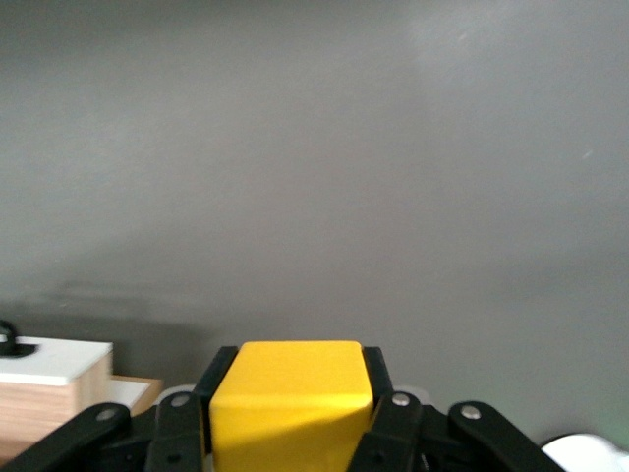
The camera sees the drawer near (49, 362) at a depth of 39.7 cm.
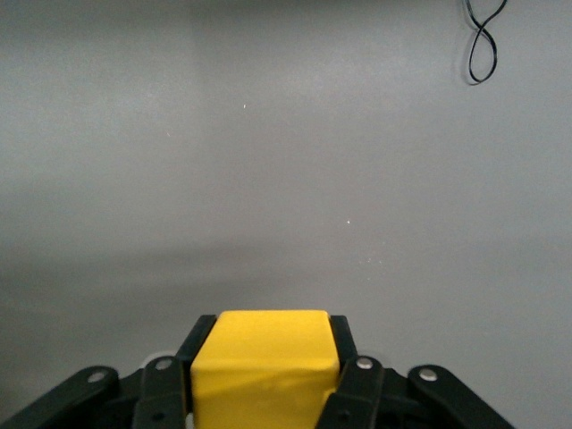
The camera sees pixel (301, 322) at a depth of 14.0 cm.
